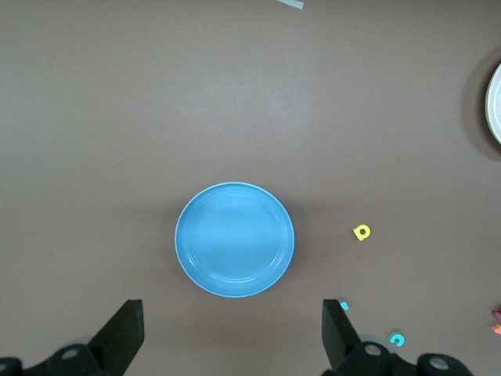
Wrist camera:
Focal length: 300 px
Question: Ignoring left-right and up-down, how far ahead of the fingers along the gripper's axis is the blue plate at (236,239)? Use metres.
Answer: approx. 0.357m

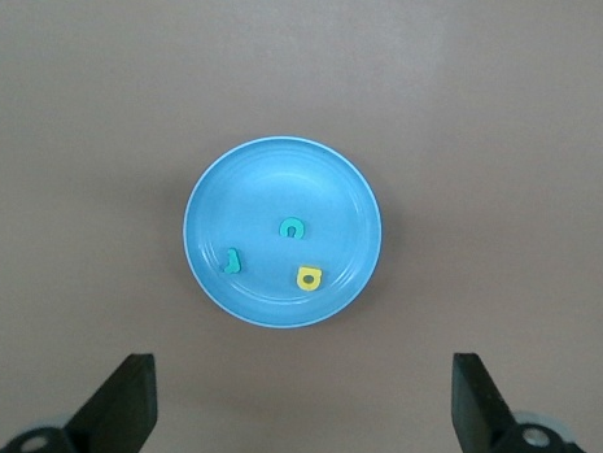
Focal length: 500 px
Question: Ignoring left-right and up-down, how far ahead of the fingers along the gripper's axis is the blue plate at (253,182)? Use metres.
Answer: approx. 0.358m

